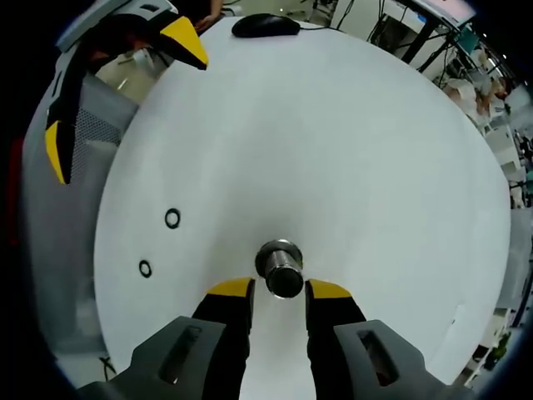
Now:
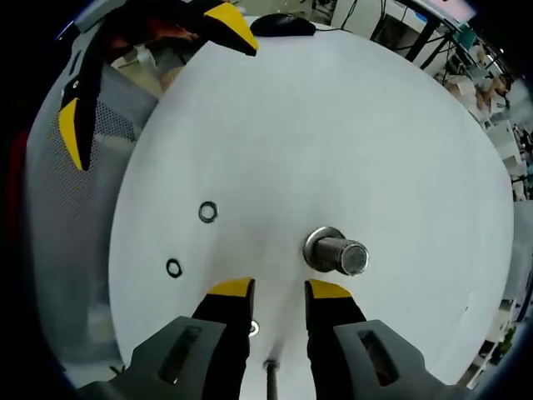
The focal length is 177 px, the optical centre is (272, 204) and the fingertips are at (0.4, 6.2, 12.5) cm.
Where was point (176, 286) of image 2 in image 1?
[148, 285]
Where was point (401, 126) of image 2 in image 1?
[393, 129]
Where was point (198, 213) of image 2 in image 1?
[165, 219]
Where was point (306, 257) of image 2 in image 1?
[256, 267]
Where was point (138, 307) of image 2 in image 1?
[118, 302]
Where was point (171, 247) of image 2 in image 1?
[144, 249]
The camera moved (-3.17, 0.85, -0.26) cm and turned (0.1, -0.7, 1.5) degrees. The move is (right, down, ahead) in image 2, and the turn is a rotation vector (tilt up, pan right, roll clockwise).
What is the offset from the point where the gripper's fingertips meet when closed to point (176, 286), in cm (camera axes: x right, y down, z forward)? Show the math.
Same point in image 1: (148, 285)
Lens distortion: too large to triangulate
Depth ≈ 14.0 cm
Right of the camera ≈ -9.3 cm
Down from the camera ≈ 8.0 cm
Offset = (right, down, depth) − fingertips = (-9.3, 8.0, 14.0) − (0.4, 6.2, 12.5) = (-9.7, 1.8, 1.5) cm
Would the fingertips close on that exact spot? no
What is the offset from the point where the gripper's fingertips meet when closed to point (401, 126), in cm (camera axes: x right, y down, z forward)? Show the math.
Same point in image 1: (393, 129)
Lens distortion: too large to triangulate
Depth ≈ 16.7 cm
Right of the camera ≈ 16.7 cm
Down from the camera ≈ -10.1 cm
Offset = (right, down, depth) − fingertips = (16.7, -10.1, 16.7) − (0.4, 6.2, 12.5) = (16.3, -16.3, 4.2) cm
Would the fingertips close on that exact spot? no
